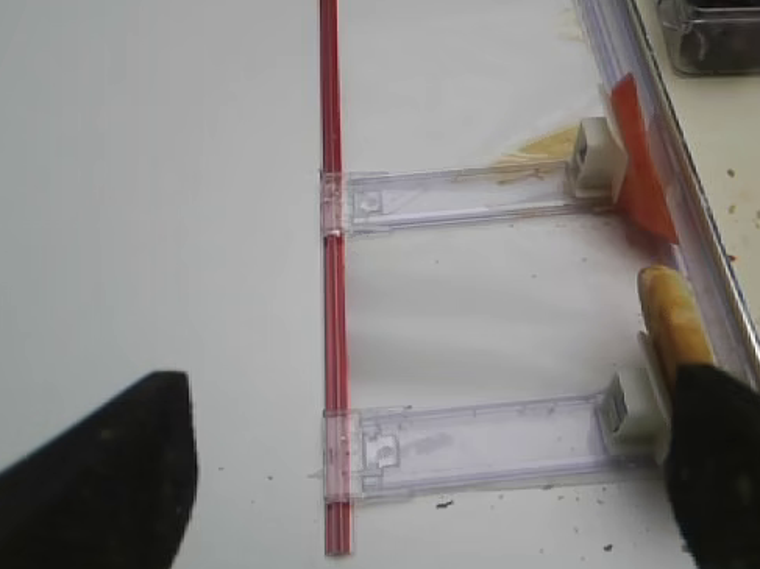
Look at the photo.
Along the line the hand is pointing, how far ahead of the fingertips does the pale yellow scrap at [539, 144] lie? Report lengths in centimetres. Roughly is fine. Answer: That'd be 31 cm.
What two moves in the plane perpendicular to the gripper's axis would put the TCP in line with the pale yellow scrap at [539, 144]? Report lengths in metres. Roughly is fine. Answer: The gripper should go 0.06 m to the right and 0.03 m down.
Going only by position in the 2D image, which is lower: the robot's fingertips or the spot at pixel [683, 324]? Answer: The robot's fingertips are lower in the 2D image.
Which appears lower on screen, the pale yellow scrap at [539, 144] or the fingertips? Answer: The fingertips are lower in the image.
